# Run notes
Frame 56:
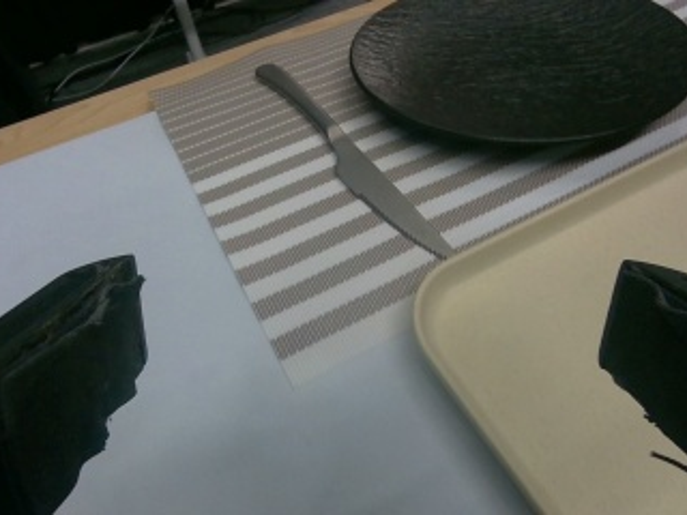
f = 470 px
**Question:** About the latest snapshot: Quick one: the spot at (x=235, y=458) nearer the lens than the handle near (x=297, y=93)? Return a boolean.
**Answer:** True

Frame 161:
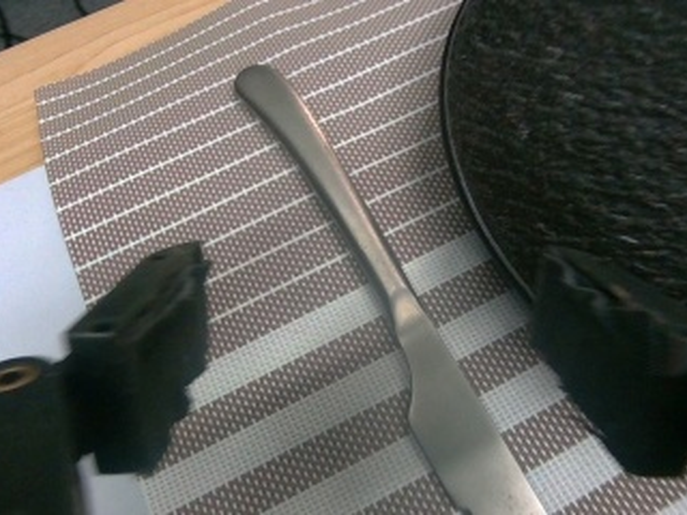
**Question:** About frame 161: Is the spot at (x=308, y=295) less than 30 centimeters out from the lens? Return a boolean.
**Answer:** True

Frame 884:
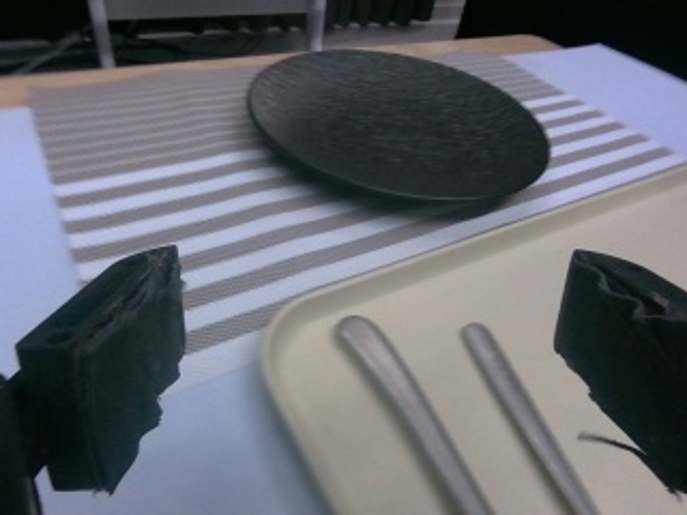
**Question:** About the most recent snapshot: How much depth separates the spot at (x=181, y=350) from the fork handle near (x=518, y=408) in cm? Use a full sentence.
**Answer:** Along the optical axis, the fork handle near (x=518, y=408) is offset behind the spot at (x=181, y=350) by 9.6 centimeters.

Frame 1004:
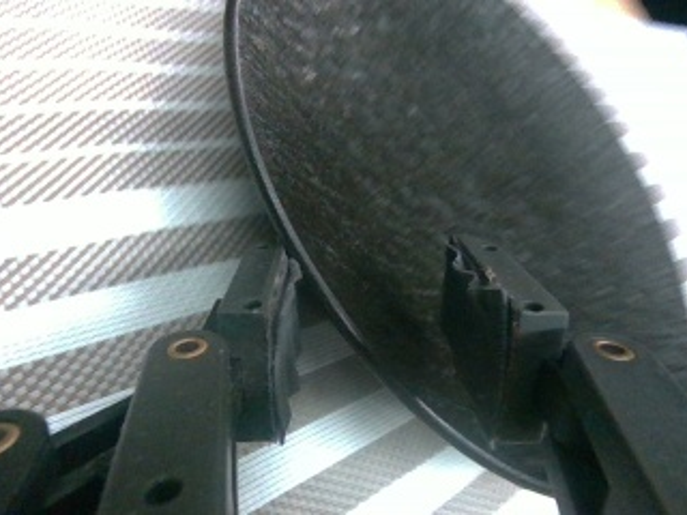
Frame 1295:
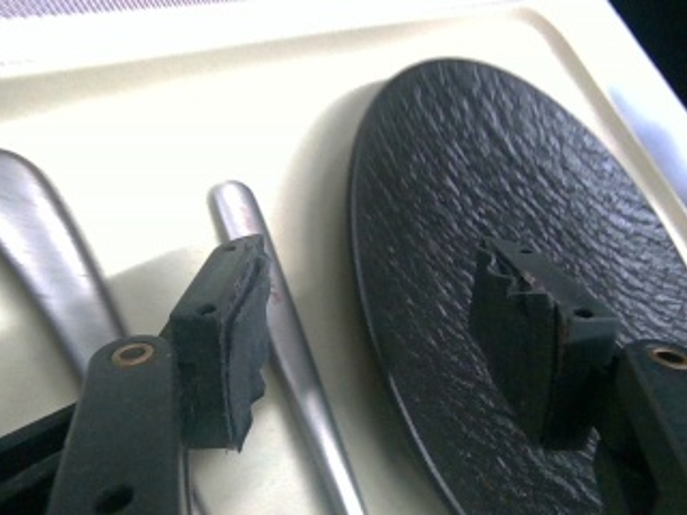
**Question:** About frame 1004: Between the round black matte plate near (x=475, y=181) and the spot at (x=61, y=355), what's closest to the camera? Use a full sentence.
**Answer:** The nearer to the camera, of the round black matte plate near (x=475, y=181) and the spot at (x=61, y=355), is the spot at (x=61, y=355).

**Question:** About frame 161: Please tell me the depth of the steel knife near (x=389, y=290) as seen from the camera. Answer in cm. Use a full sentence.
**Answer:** The steel knife near (x=389, y=290) sits 14.6 centimeters from the camera.

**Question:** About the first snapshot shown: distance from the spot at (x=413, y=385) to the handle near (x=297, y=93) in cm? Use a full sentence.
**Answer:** Measured in 3D, the distance from the spot at (x=413, y=385) to the handle near (x=297, y=93) is 22.3 centimeters.

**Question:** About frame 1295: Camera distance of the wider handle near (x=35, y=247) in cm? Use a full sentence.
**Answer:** From the lens, the wider handle near (x=35, y=247) is about 9.9 centimeters away.

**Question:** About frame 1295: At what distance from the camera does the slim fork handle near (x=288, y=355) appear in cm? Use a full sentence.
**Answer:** The image puts the slim fork handle near (x=288, y=355) at a depth of 12.2 centimeters.

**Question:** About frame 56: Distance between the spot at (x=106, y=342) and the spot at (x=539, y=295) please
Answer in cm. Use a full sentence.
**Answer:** From the spot at (x=106, y=342) to the spot at (x=539, y=295) it is 17.8 centimeters.

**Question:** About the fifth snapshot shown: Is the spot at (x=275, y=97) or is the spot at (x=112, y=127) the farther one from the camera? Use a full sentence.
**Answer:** For the spot at (x=275, y=97) versus the spot at (x=112, y=127), the deeper object is the spot at (x=275, y=97).

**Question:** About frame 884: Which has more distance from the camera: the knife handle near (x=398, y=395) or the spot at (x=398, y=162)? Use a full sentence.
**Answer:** Of the two, the spot at (x=398, y=162) and the knife handle near (x=398, y=395), the farther is the spot at (x=398, y=162).

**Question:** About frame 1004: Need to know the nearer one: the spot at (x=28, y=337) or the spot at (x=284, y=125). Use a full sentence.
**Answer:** Of the spot at (x=28, y=337) and the spot at (x=284, y=125), the shallower in depth is the spot at (x=28, y=337).

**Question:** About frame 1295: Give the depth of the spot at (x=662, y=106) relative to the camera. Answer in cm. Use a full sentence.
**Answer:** The image puts the spot at (x=662, y=106) at a depth of 41.2 centimeters.

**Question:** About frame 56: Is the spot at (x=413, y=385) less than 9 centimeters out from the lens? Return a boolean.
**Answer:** False

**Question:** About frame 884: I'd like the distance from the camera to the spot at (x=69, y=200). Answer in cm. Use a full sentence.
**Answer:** The spot at (x=69, y=200) is at a depth of 24.3 centimeters.

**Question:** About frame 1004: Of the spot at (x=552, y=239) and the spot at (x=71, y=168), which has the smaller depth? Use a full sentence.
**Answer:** The spot at (x=552, y=239) and the spot at (x=71, y=168) differ in depth, and the closer of them is the spot at (x=71, y=168).

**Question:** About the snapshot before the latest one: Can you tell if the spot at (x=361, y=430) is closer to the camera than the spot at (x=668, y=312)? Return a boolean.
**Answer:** True

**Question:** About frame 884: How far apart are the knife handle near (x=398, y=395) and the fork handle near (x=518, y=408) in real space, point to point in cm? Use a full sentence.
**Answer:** Measured in 3D, the distance from the knife handle near (x=398, y=395) to the fork handle near (x=518, y=408) is 5.0 centimeters.

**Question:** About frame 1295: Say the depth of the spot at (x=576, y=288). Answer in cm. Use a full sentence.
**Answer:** In camera coordinates, the spot at (x=576, y=288) has a depth of 8.2 centimeters.

